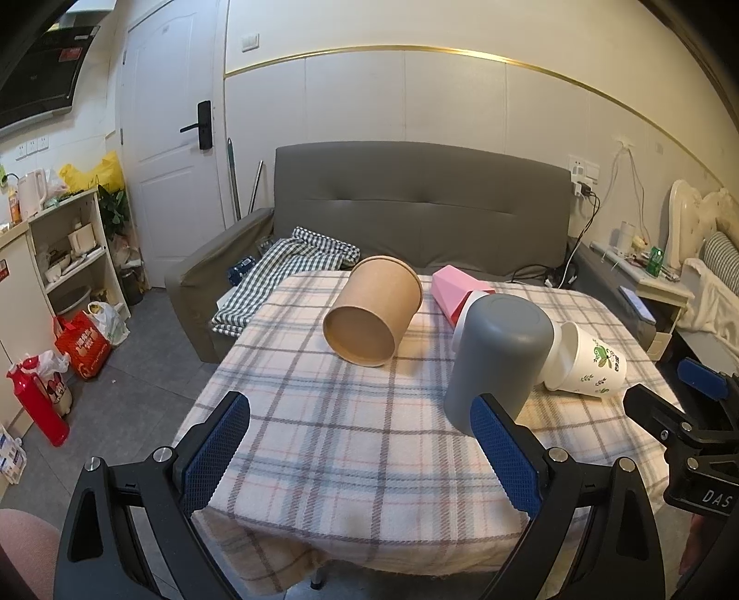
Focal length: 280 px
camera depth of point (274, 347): 304 mm
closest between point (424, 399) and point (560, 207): Point (424, 399)
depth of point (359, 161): 902 mm
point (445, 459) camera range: 189 mm
